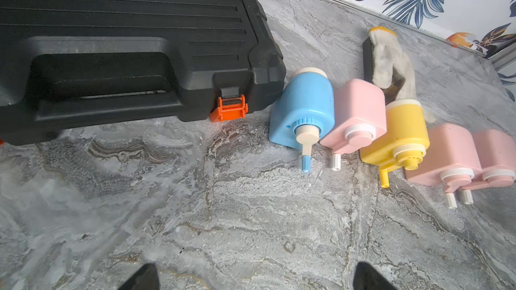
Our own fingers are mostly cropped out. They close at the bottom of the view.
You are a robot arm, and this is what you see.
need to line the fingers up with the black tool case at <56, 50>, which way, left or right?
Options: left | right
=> left
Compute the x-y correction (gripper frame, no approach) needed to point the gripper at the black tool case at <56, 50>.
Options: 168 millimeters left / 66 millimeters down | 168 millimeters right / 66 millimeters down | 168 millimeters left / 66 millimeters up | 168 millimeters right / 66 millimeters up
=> 168 millimeters left / 66 millimeters up
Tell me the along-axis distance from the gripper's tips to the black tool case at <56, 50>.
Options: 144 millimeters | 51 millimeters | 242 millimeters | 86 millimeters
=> 144 millimeters
